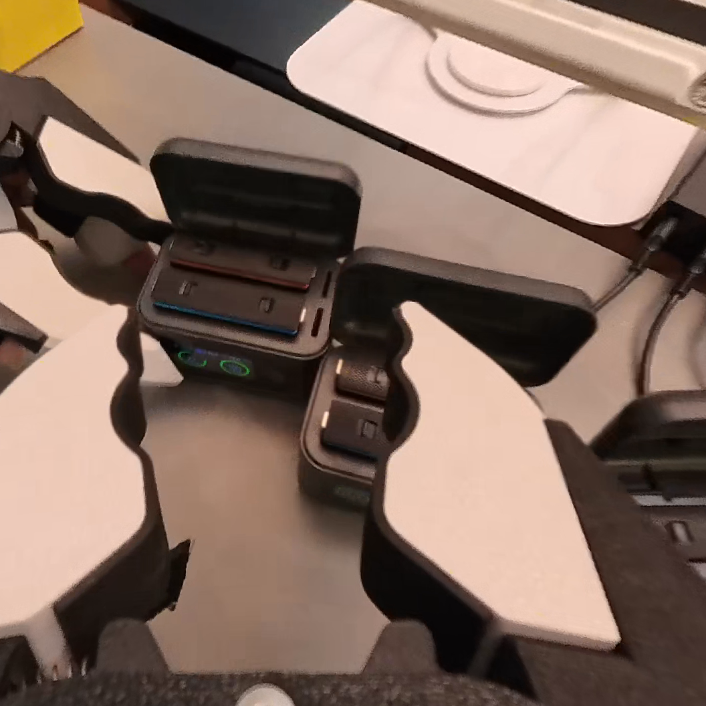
From the viewpoint of this photo, the surface at <60, 535> is 6.6 centimetres away.
From the viewpoint of this photo, the surface at <146, 207> is 20.9 centimetres away.
From the viewpoint of this photo, the surface at <664, 58> is 18.4 centimetres away.
From the viewpoint of this photo, the surface at <231, 616> is 19.4 centimetres away.
